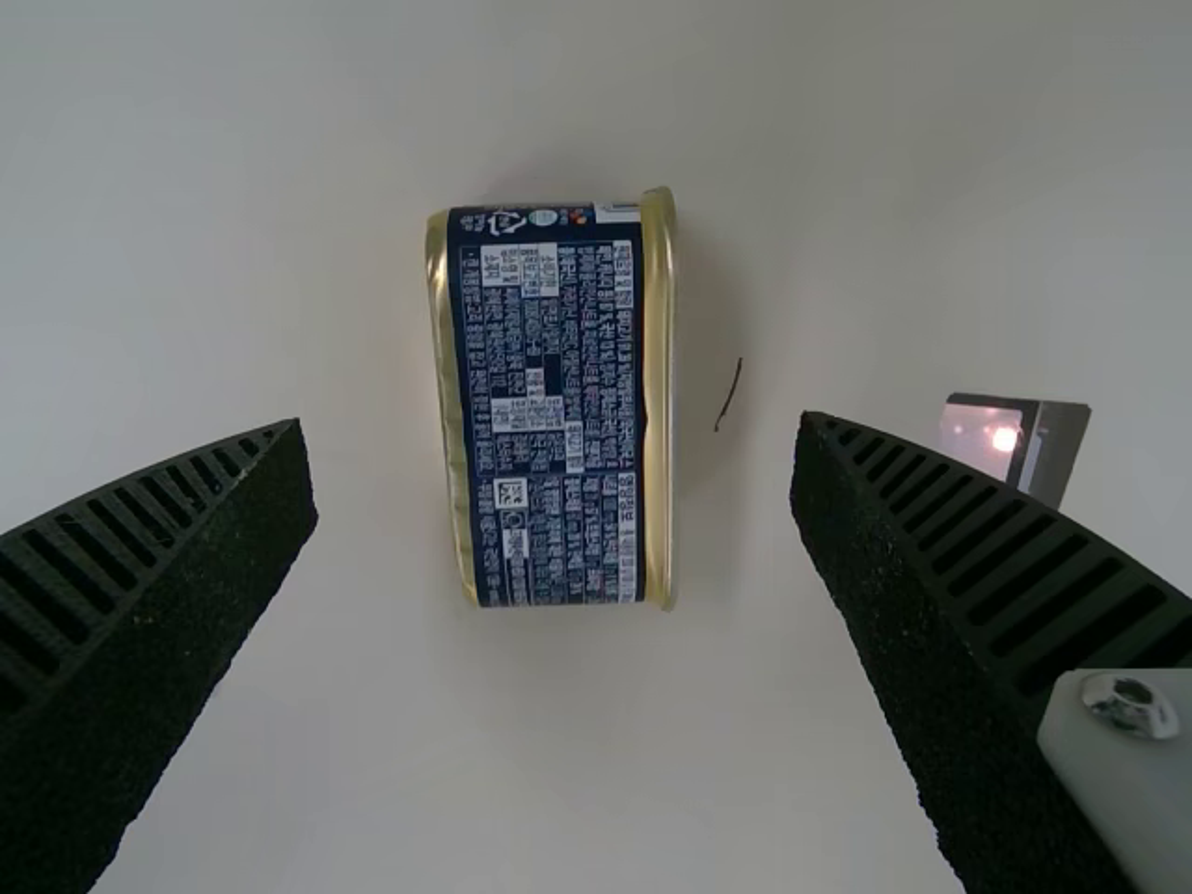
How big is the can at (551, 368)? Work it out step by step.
Physical span ≈ 8.9 cm
Endpoints: (551, 203), (551, 604)
Apparent span = 604 − 203 = 401 px
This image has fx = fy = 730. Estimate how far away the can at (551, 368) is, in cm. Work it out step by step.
Distance = focal length × physical span / apparent span = 730 × 8.9 / 401 = 16.2 cm
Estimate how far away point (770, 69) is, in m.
0.189
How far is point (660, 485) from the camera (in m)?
0.162
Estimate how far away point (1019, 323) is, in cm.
22.0
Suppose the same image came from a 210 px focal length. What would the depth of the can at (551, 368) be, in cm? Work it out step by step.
Distance = focal length × physical span / apparent span = 210 × 8.9 / 401 = 4.7 cm
